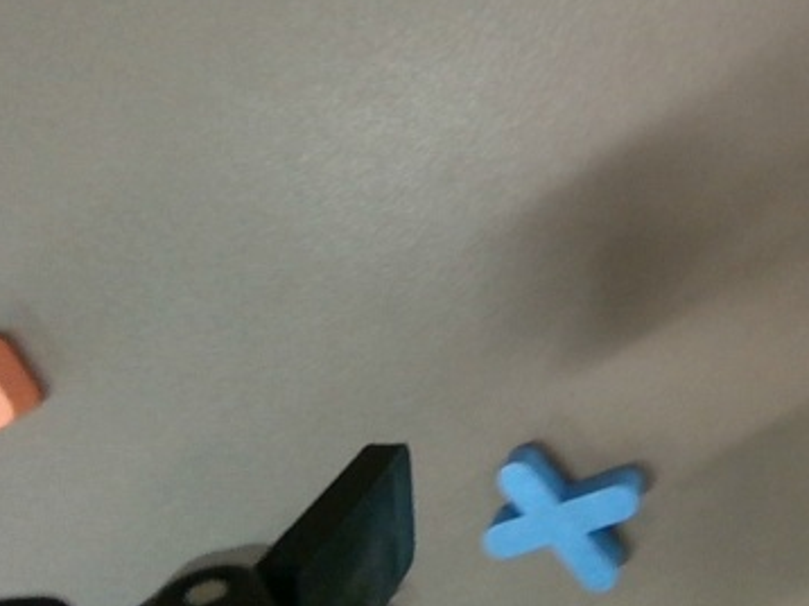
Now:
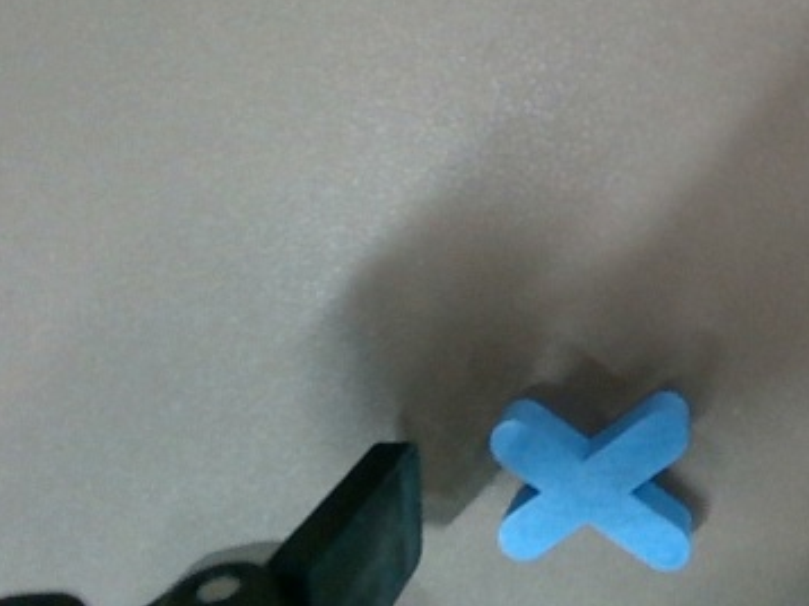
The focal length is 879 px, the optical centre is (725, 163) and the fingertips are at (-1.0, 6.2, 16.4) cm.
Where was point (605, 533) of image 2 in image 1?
[561, 556]
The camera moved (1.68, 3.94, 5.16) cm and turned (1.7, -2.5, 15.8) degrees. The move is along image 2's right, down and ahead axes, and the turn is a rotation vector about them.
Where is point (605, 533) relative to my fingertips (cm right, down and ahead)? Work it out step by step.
Match in image 1: (561, 556)
Lens distortion: small
Corrected for the turn = (561, 556) rotated by (-1.7, 2.5, -15.8) degrees = (715, 611)
Parallax in x = 715 − 605 = 110 px
Pixels from centre = 715 − 725 = -10 px
Depth = (focal length × move right − pixels from centre × move ahead) / parallax = (879 × 1.68 − (-10) × 5.16) / 110 = (1476.72 − (-51.6)) / 110 = 1528.32 / 110 = 13.9 cm
Right of the camera = (x − centre x) × depth / focal length = (605 − 725) × 13.9 / 879 = -1.9 cm
Down from the camera = (y − centre y) × depth / focal length = (533 − 163) × 13.9 / 879 = 5.9 cm
Offset = (right, down, depth) − fingertips = (-1.9, 5.9, 13.9) − (-1.0, 6.2, 16.4) = (-0.9, -0.3, -2.5) cm
Between the fingers? yes
